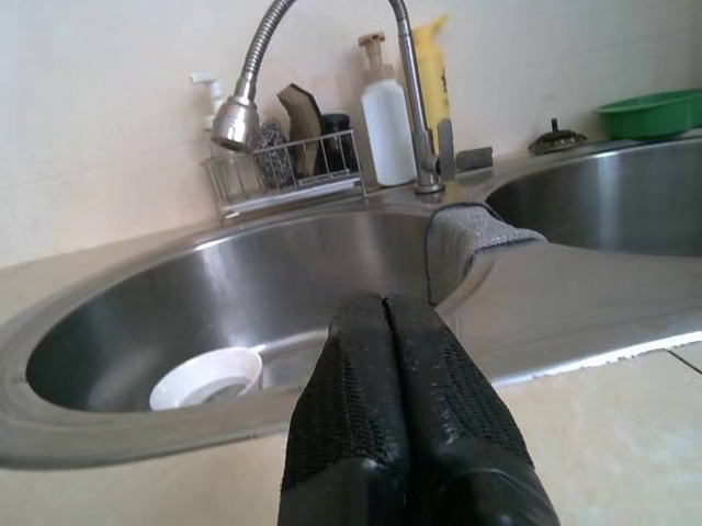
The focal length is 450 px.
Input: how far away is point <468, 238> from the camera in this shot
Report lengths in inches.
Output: 14.0in
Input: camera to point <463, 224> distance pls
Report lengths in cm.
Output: 38.6cm
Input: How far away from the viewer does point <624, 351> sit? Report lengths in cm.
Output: 17.9cm
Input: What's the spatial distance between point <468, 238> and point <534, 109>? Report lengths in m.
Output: 0.386m
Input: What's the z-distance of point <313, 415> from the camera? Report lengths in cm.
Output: 6.3cm
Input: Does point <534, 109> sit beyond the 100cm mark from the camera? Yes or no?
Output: no
